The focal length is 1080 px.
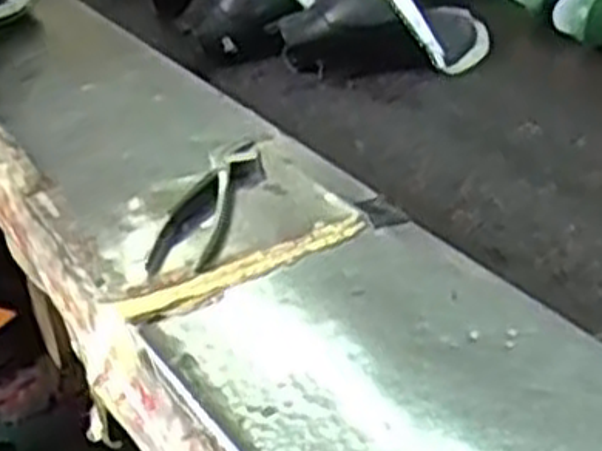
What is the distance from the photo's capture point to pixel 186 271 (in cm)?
76.2

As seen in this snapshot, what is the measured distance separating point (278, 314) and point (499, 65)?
55.1 centimetres

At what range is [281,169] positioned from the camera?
2.942ft

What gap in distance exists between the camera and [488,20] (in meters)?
1.241

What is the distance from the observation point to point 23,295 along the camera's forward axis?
6.582ft

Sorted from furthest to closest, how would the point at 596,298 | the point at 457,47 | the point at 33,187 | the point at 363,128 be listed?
1. the point at 457,47
2. the point at 363,128
3. the point at 33,187
4. the point at 596,298

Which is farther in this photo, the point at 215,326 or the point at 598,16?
the point at 598,16

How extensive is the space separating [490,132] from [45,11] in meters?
0.570

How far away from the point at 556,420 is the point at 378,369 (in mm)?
112

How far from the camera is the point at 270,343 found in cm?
67.5

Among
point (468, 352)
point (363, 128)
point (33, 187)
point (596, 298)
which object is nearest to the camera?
point (468, 352)

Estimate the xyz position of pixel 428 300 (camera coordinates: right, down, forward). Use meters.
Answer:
(0.082, 0.048, 0.695)

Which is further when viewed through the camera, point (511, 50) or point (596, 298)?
point (511, 50)

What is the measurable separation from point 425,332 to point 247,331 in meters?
0.113

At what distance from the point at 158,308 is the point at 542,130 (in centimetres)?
44.8

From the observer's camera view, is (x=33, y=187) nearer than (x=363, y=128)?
Yes

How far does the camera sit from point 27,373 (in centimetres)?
182.0

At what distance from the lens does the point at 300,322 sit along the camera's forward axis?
69.8 cm

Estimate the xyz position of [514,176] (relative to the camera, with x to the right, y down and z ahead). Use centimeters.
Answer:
(18.3, -4.1, 92.6)

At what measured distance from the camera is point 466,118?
102.6 cm

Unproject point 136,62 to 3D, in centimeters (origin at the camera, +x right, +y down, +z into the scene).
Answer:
(-16.9, -16.7, 112.4)

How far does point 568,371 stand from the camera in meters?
0.614

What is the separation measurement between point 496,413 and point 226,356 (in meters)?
0.177
